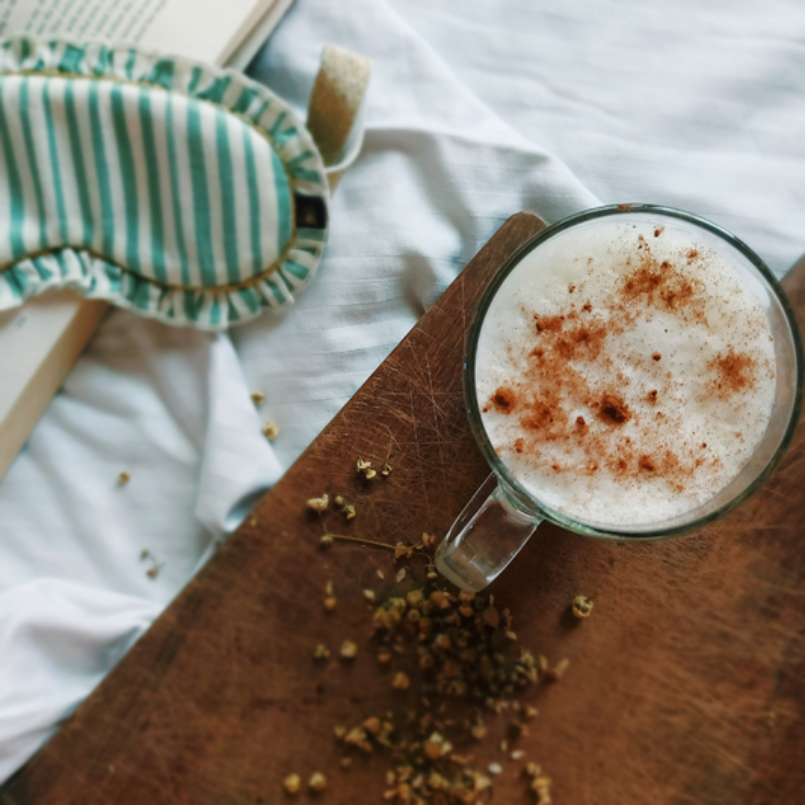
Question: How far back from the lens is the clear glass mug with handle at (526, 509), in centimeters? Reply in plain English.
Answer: I'd estimate 27.9 cm.

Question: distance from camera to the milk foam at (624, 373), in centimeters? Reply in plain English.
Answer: 27.2 cm or so.

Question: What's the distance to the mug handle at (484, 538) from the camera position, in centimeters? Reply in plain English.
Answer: About 28.3 cm from the camera.

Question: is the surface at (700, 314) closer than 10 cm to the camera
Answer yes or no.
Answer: No.

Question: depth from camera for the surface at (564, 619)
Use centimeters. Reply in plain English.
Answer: That's 30.3 cm.

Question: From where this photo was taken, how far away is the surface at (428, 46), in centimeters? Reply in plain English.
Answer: About 34.0 cm from the camera.

